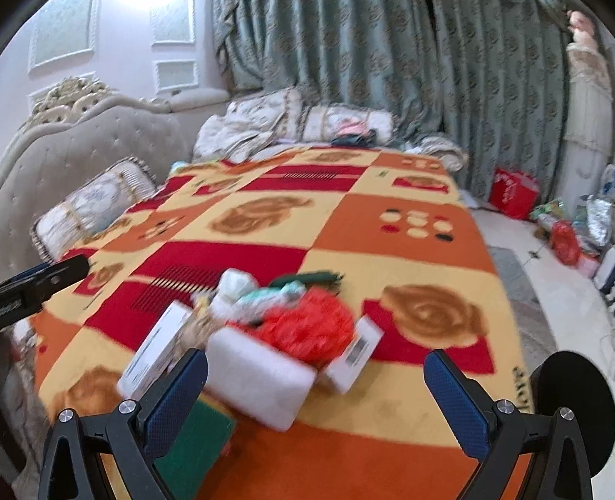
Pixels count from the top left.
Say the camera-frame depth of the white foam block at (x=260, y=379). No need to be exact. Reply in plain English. The range from the camera to the white foam block at (x=260, y=379) is 17 cm.
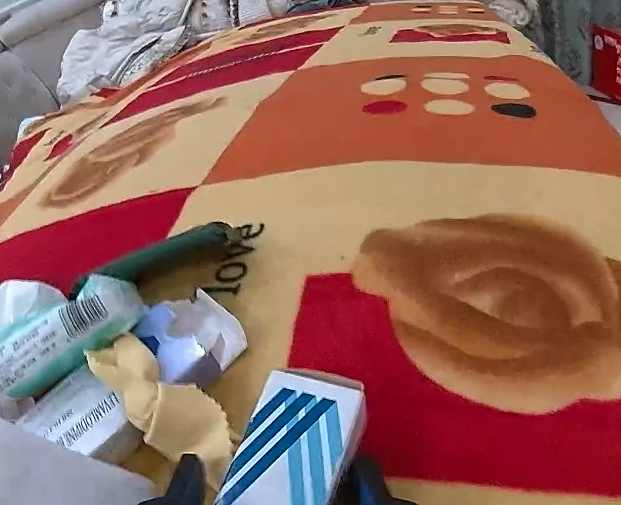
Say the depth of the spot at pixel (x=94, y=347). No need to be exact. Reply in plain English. The range from the camera to the spot at pixel (x=94, y=347) is 14 cm.
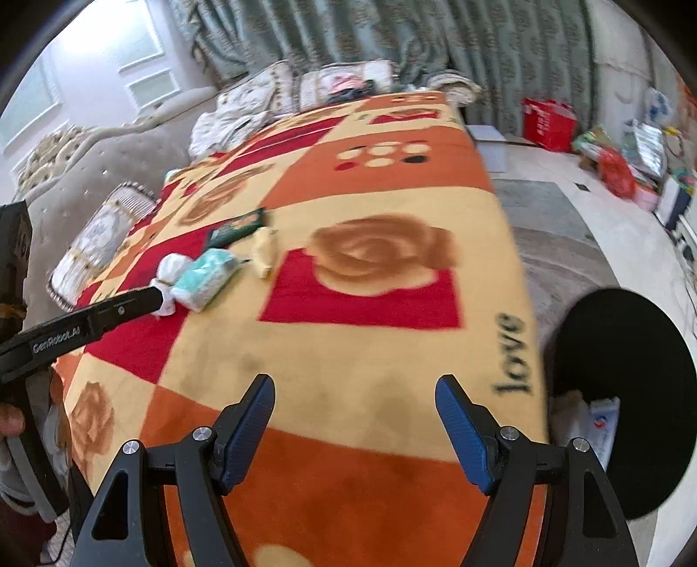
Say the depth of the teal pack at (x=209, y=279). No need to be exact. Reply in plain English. The range from the camera to the teal pack at (x=209, y=279) is 24 cm.
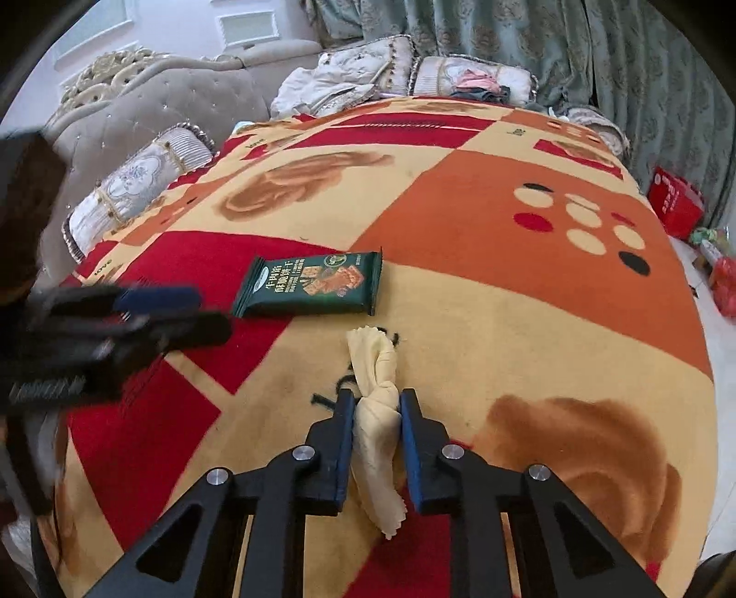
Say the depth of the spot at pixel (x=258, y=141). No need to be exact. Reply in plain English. The range from the camera to the spot at pixel (x=258, y=141) is 63 cm.
